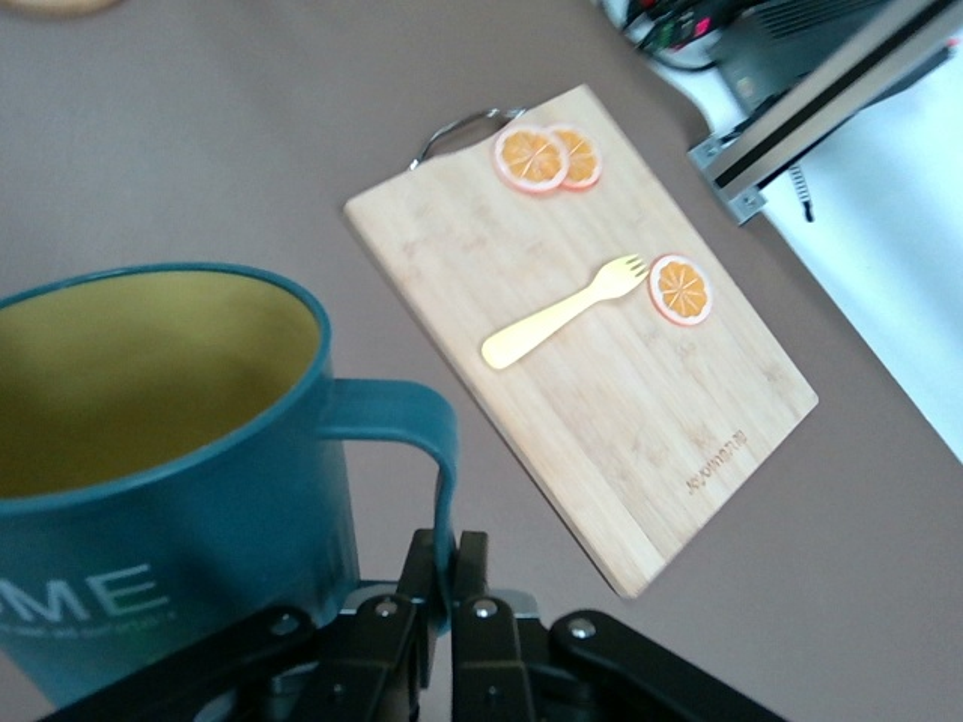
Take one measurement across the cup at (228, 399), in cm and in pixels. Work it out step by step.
Real size ~ 7.6 cm
Edge pixels: (228, 266), (228, 623)
Size in pixels = 623 - 266 = 357 px
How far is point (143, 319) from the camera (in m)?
0.13
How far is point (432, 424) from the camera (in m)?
0.12
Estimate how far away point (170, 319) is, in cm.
13.6
